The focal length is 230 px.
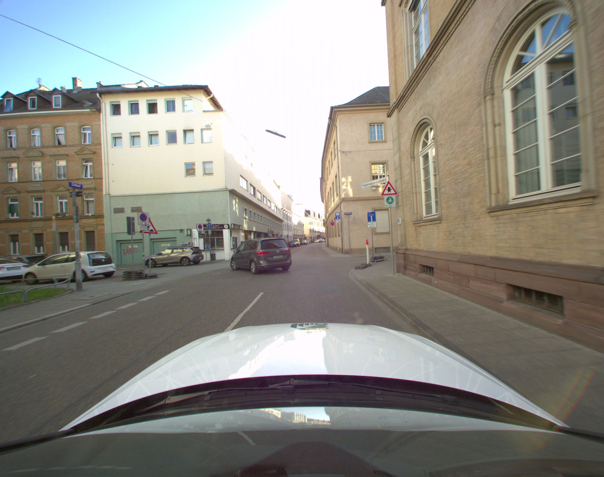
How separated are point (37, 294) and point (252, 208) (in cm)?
2181

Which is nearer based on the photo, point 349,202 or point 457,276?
point 457,276

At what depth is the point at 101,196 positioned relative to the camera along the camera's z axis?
67.5 ft

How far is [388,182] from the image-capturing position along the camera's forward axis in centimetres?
814

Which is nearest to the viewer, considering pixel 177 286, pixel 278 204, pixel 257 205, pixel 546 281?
pixel 546 281

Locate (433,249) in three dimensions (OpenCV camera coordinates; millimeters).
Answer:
(3436, 323, 6091)

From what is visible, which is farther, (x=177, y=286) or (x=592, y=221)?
(x=177, y=286)

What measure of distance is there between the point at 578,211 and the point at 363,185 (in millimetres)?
6554

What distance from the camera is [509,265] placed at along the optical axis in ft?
12.0

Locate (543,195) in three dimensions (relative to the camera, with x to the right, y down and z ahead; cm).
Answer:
(351, -61, 334)

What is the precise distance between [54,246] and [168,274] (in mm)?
14391

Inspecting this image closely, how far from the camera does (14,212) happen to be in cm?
2102

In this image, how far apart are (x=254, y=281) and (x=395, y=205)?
569cm

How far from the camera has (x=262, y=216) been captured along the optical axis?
33524 mm

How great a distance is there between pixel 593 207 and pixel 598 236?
331 millimetres

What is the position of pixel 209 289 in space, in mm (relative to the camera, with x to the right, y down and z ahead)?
(-3114, 1651, 7250)

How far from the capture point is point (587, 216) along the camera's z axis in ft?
8.75

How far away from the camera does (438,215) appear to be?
19.0 ft

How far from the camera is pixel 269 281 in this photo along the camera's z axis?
317 inches

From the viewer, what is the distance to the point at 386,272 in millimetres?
8654

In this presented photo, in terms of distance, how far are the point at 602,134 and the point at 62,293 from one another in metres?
12.8

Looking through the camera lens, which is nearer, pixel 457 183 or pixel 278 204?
pixel 457 183

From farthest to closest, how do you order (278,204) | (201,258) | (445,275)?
(278,204) → (201,258) → (445,275)
